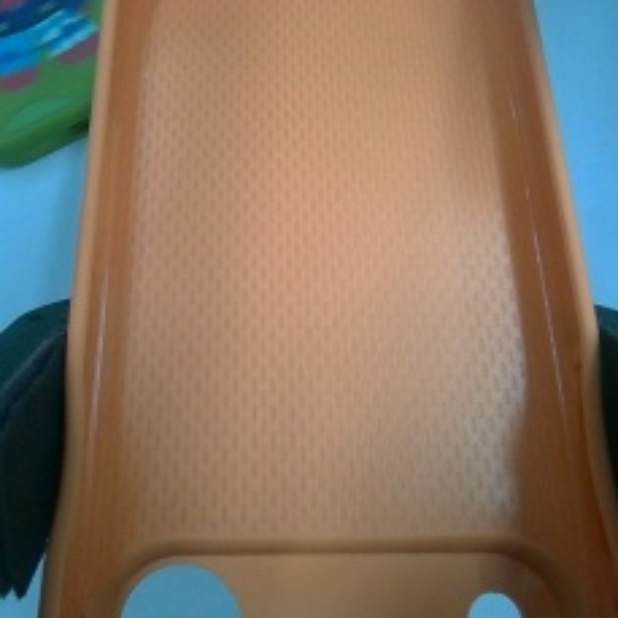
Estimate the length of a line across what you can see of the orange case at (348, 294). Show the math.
True size ≈ 7.0 cm
Endpoints: (76, 294), (589, 294)
Size in pixels = 589 - 76 = 513 px
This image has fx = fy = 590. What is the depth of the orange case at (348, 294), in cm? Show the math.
Distance = focal length * true size / size in pixels = 590 * 7.0 / 513 = 8.1 cm
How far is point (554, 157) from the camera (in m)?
0.090
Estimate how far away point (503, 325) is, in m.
0.086
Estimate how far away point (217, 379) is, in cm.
8.2
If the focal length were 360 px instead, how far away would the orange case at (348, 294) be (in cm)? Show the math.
Distance = focal length * true size / size in pixels = 360 * 7.0 / 513 = 4.9 cm
